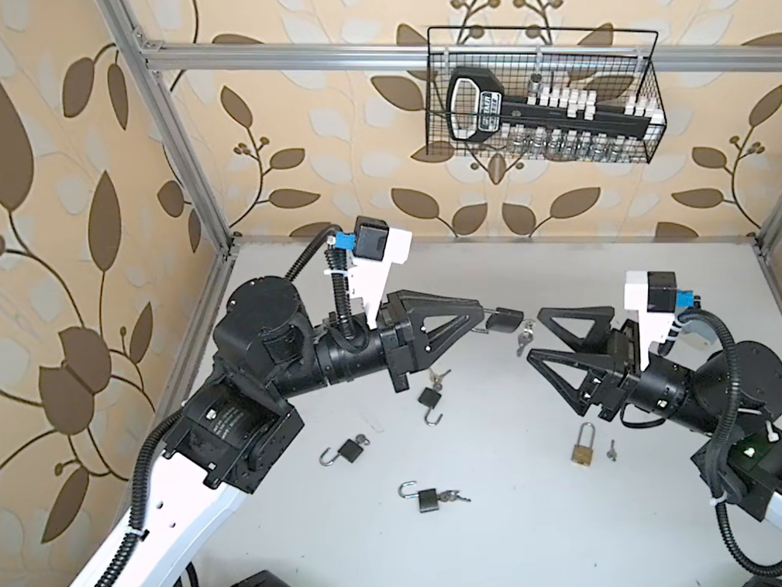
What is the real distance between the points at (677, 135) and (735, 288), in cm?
33.4
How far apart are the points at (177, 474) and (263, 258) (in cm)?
83.9
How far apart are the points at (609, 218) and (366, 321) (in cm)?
84.5
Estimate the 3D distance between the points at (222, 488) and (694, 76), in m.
0.957
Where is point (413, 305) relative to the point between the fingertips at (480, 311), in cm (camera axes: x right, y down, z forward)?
-6.2, -0.6, -3.6
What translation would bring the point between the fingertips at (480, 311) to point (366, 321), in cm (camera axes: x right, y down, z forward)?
-10.2, 0.8, -5.1
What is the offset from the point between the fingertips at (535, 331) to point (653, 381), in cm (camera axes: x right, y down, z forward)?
11.2, 4.7, -3.1
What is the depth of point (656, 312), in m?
0.525
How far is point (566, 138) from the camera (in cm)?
88.9
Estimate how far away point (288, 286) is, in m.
0.452
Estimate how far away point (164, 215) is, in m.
1.068
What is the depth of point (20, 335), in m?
0.714
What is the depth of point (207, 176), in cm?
115.3
